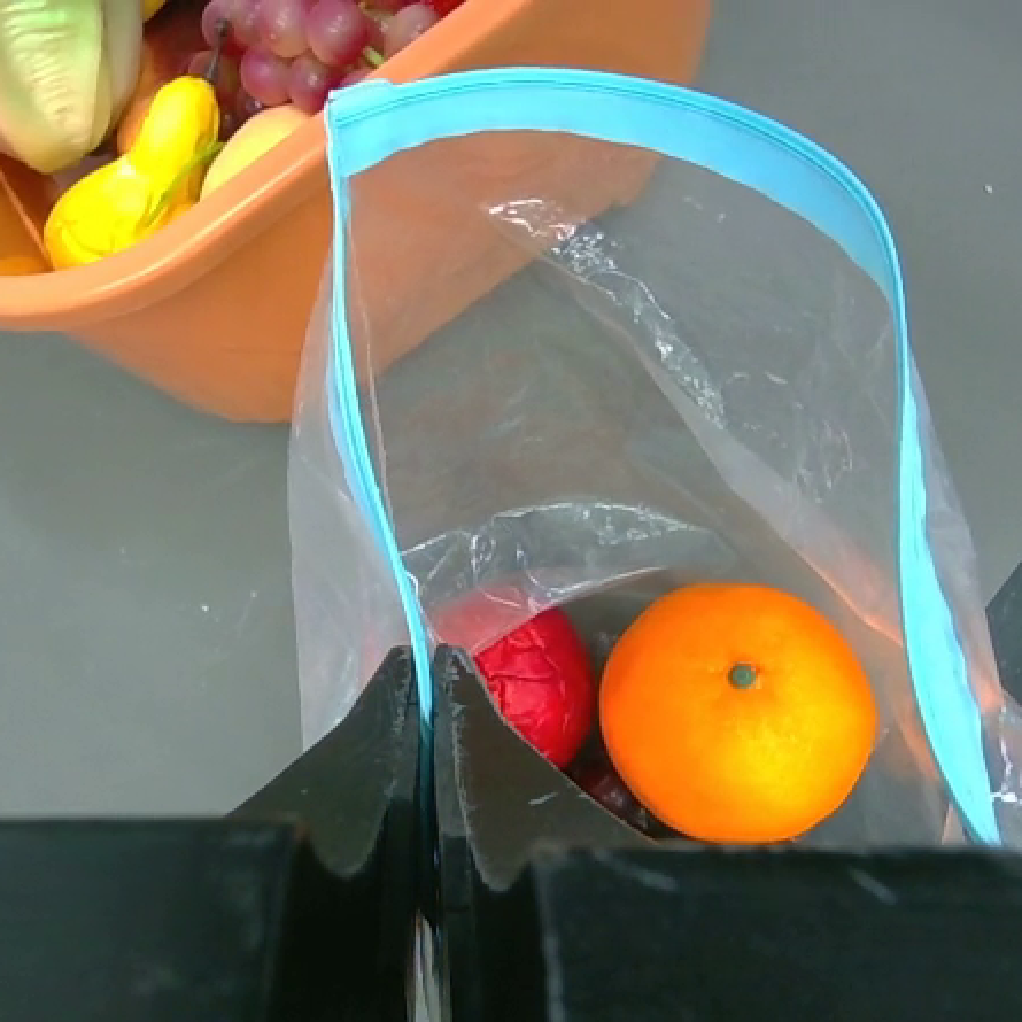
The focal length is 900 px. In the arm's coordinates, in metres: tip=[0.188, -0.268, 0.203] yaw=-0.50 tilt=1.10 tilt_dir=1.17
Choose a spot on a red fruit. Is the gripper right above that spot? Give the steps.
Red fruit: at (536, 671)
Spot straight below the gripper: (537, 714)
Error right in the image ≈ 0.005 m
Error up in the image ≈ 0.011 m
Image right, in the arm's axes = (cos(yaw), sin(yaw)) = (cos(-0.50), sin(-0.50)) = (0.878, -0.479)
Image up, in the arm's axes = (-sin(yaw), cos(yaw)) = (0.479, 0.878)
Move = error right × image right + error up × image up = 0.005 × (0.878, -0.479) + 0.011 × (0.479, 0.878) = (0.010, 0.007) m
New position = tip + move = (0.188, -0.268) + (0.010, 0.007) = (0.198, -0.261) m
Length of the move = √(0.010² + 0.007²) = 0.012 m
Lined up (within 0.02 m)? 0.012 < 0.02, so yes
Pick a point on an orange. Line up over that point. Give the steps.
Orange: at (736, 694)
Spot straight below the gripper: (537, 714)
Error right in the image ≈ 0.061 m
Error up in the image ≈ 0.001 m
Image right, in the arm's axes = (cos(yaw), sin(yaw)) = (cos(-0.50), sin(-0.50)) = (0.878, -0.479)
Image up, in the arm's axes = (-sin(yaw), cos(yaw)) = (0.479, 0.878)
Move = error right × image right + error up × image up = 0.061 × (0.878, -0.479) + 0.001 × (0.479, 0.878) = (0.054, -0.028) m
New position = tip + move = (0.188, -0.268) + (0.054, -0.028) = (0.242, -0.296) m
Length of the move = √(0.054² + (-0.028)²) = 0.061 m
Lined up to begin with (within 0.02 m)? 0.061 ≥ 0.02, so no
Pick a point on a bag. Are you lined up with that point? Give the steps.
Bag: at (674, 403)
Spot straight below the gripper: (537, 714)
Error right in the image ≈ 0.055 m
Error up in the image ≈ 0.111 m
Image right, in the arm's axes = (cos(yaw), sin(yaw)) = (cos(-0.50), sin(-0.50)) = (0.878, -0.479)
Image up, in the arm's axes = (-sin(yaw), cos(yaw)) = (0.479, 0.878)
Move = error right × image right + error up × image up = 0.055 × (0.878, -0.479) + 0.111 × (0.479, 0.878) = (0.101, 0.071) m
New position = tip + move = (0.188, -0.268) + (0.101, 0.071) = (0.289, -0.197) m
Length of the move = √(0.101² + 0.071²) = 0.123 m
Lined up (within 0.02 m)? 0.123 ≥ 0.02, so no
